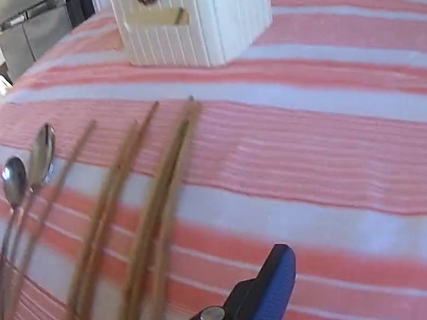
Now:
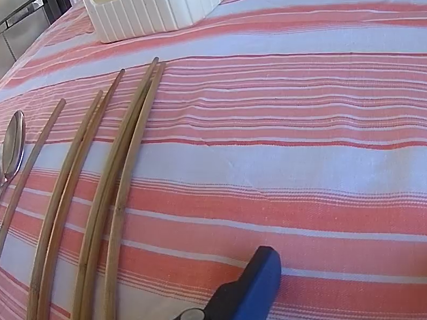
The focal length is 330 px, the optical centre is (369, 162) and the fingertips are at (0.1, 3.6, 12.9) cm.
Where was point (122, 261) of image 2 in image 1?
[168, 293]
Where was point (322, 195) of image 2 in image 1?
[350, 252]
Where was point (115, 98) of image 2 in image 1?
[152, 131]
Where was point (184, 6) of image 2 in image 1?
[218, 46]
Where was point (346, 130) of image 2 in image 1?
[371, 196]
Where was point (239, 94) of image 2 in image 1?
[275, 148]
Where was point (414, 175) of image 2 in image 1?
out of view
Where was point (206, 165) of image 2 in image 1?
[247, 215]
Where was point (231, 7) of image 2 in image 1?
[262, 51]
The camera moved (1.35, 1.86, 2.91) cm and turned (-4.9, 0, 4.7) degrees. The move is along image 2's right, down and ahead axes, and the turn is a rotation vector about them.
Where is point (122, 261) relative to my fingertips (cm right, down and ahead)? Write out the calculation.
Same point in image 1: (168, 293)
Lens distortion: too large to triangulate
Estimated depth: about 11.5 cm
Right of the camera: about -11.4 cm
Down from the camera: about 4.5 cm
Offset = (right, down, depth) - fingertips = (-11.4, 4.5, 11.5) - (0.1, 3.6, 12.9) = (-11.5, 0.9, -1.4) cm
Between the fingers? no
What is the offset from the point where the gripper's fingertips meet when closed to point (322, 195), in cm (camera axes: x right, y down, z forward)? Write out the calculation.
Same point in image 1: (350, 252)
Lens distortion: small
With the camera's turn undone = (350, 252) rotated by (4.9, 0, -4.7) degrees = (357, 224)
Disparity in x = 357 - 322 = 35 px
Pixels from centre = 357 - 369 = -12 px
Depth = (focal length * move right - pixels from centre * move ahead) / disparity = (330 * 1.35 - (-12) * 2.91) / 35 = (445.5 - (-34.92)) / 35 = 480.42 / 35 = 13.7 cm
Right of the camera = (x - centre x) * depth / focal length = (322 - 369) * 13.7 / 330 = -2.0 cm
Down from the camera = (y - centre y) * depth / focal length = (195 - 162) * 13.7 / 330 = 1.4 cm
Offset = (right, down, depth) - fingertips = (-2.0, 1.4, 13.7) - (0.1, 3.6, 12.9) = (-2.1, -2.2, 0.8) cm
Between the fingers? no
